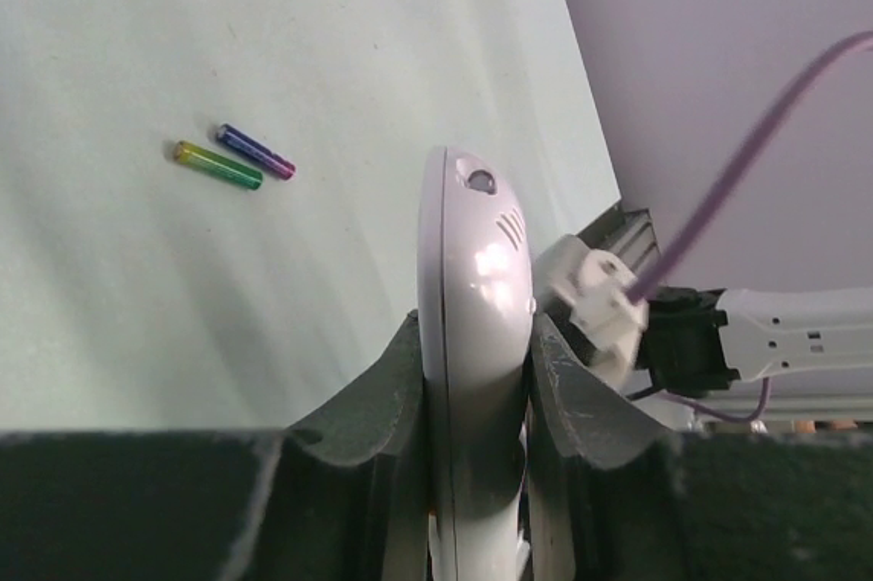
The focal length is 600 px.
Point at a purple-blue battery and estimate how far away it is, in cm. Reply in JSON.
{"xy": [243, 145], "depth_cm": 29.9}
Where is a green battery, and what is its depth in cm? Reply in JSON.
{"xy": [222, 168], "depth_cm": 28.7}
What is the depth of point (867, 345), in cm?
41.0
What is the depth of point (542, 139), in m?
0.601
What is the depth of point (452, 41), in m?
0.491
